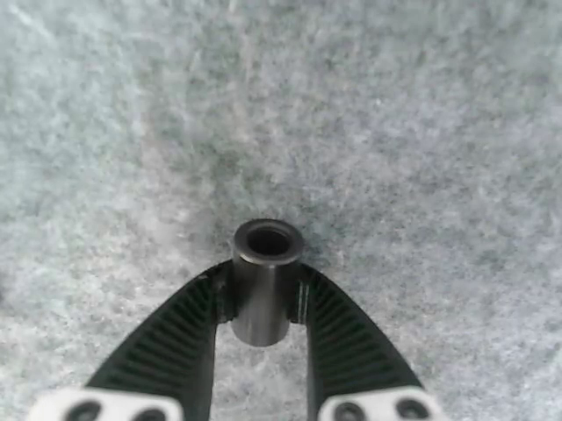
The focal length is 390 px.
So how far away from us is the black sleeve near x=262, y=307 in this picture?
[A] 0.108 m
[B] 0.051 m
A

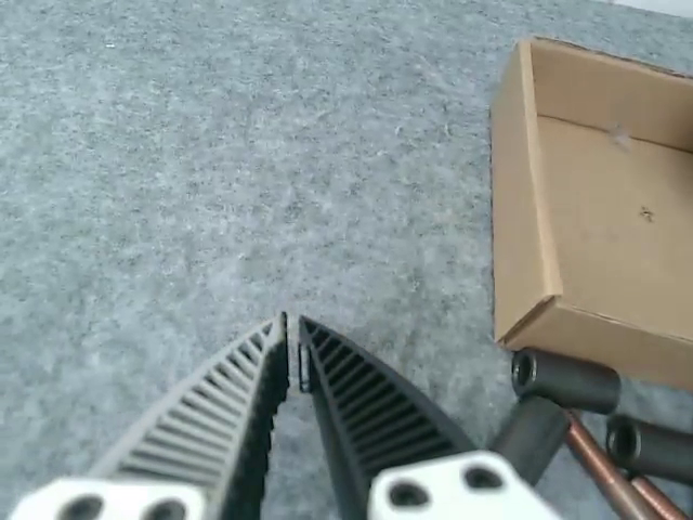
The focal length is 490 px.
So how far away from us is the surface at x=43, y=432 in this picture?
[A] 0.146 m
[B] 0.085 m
A

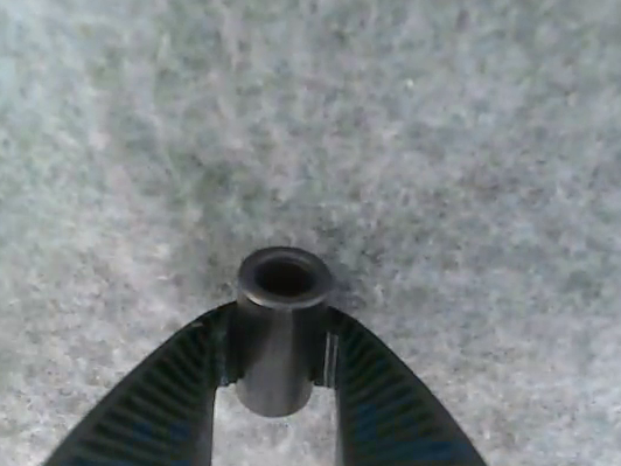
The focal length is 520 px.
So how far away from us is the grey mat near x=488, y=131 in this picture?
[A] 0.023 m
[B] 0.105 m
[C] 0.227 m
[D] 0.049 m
B

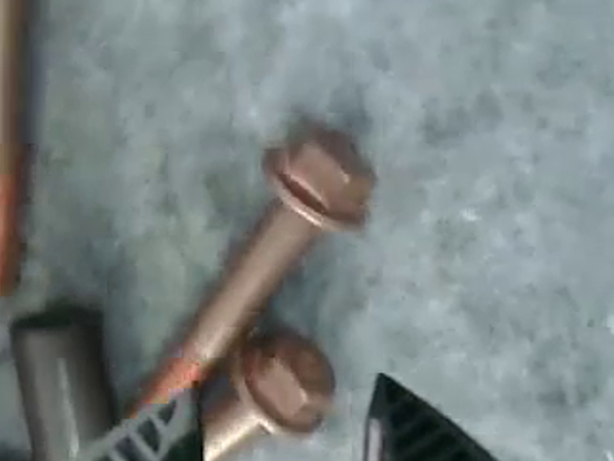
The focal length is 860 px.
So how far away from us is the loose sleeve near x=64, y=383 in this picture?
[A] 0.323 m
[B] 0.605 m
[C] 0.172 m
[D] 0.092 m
C

